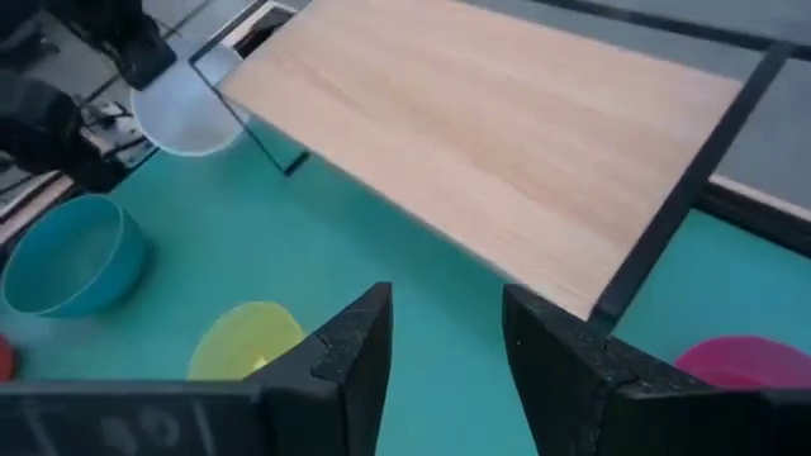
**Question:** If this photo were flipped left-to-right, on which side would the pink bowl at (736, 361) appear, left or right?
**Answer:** left

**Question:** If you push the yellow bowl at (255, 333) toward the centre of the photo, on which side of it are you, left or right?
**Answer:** left

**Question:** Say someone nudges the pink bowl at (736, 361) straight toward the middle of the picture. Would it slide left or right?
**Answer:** left

